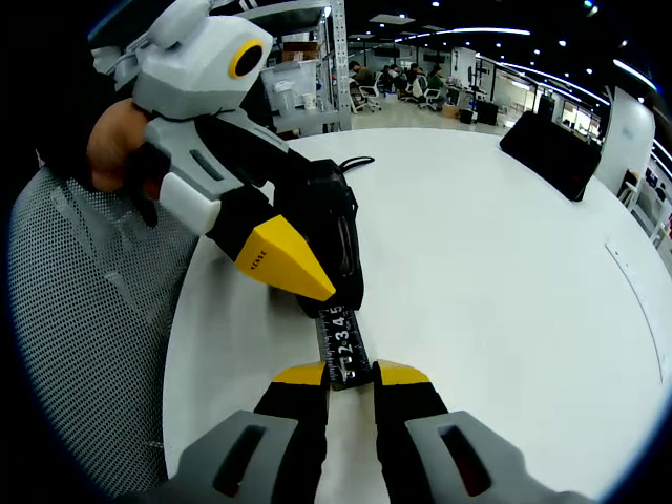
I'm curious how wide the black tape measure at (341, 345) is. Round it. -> 2 cm.
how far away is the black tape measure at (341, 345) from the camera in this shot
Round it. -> 12 cm.
